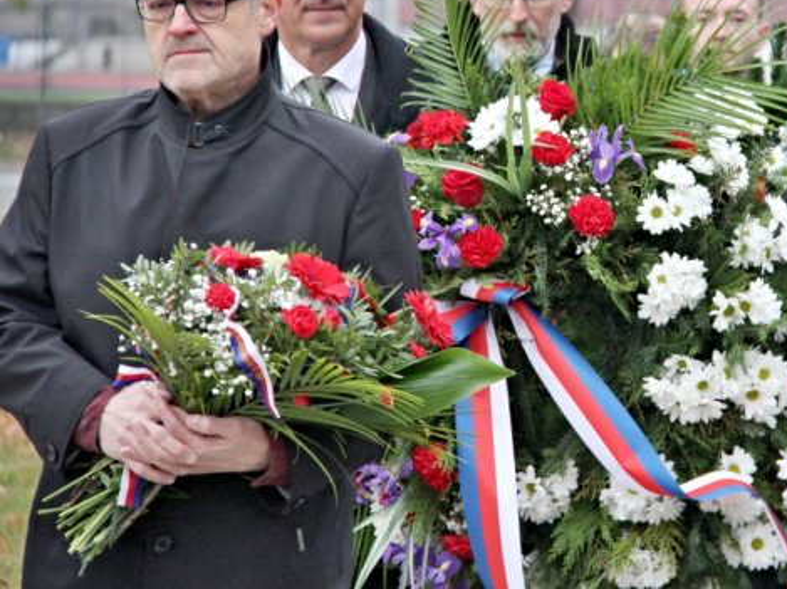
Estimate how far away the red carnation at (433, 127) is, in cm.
925.2
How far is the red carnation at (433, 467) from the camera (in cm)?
882.0
